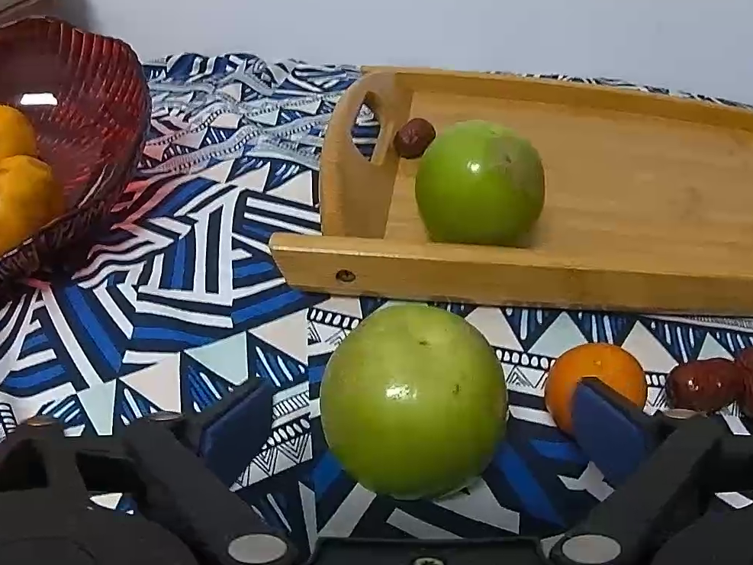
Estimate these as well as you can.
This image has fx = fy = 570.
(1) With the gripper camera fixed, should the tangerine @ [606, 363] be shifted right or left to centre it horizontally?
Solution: left
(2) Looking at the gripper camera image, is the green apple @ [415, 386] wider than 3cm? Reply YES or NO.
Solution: YES
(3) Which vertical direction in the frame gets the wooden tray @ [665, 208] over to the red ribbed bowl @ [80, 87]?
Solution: up
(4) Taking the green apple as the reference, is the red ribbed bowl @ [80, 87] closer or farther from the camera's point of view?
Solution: farther
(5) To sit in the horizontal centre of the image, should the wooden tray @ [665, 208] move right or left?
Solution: left
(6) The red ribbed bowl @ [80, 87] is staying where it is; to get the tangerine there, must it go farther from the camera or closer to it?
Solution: farther
